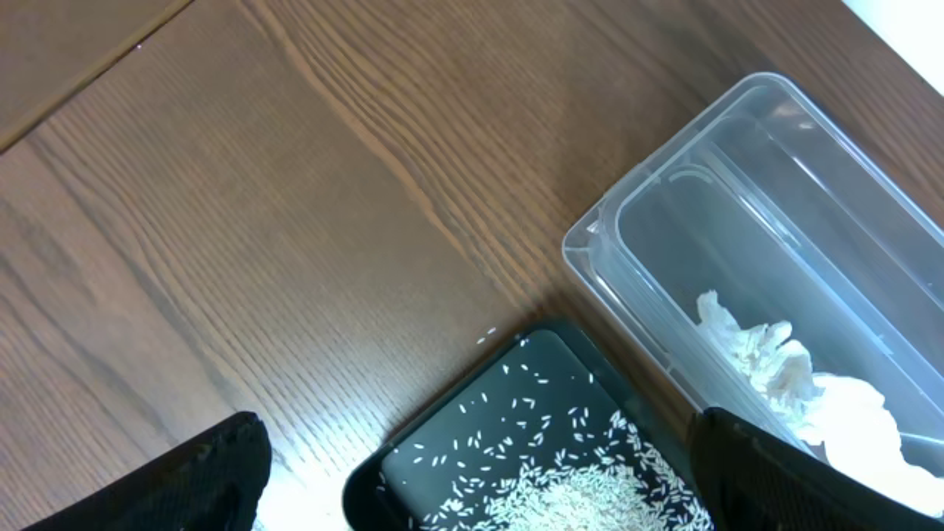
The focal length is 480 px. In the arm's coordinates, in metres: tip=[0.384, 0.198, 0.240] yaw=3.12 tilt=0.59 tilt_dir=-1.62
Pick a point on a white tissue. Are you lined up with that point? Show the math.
White tissue: pixel (831, 406)
Spot straight below the gripper: (466, 358)
Error right in the image ≈ 0.229 m
Error up in the image ≈ -0.025 m
Image right, in the arm's axes = (cos(yaw), sin(yaw)) = (cos(3.12), sin(3.12)) = (-1.000, 0.022)
Image up, in the arm's axes = (-sin(yaw), cos(yaw)) = (-0.022, -1.000)
Move = error right * image right + error up * image up = 0.229 * (-1.000, 0.022) + (-0.025) * (-0.022, -1.000) = (-0.228, 0.030) m
New position = tip + move = (0.384, 0.198) + (-0.228, 0.030) = (0.156, 0.228) m
Length of the move = sqrt((-0.228)^2 + 0.030^2) = 0.230 m
Lined up (within 0.02 m)? 0.230 >= 0.02, so no
